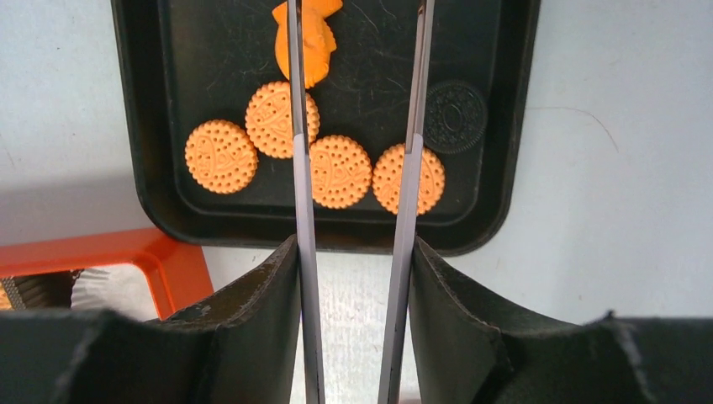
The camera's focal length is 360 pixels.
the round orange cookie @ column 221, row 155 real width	0.047 m
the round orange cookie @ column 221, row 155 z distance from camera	0.237 m
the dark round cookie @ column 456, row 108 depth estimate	0.223 m
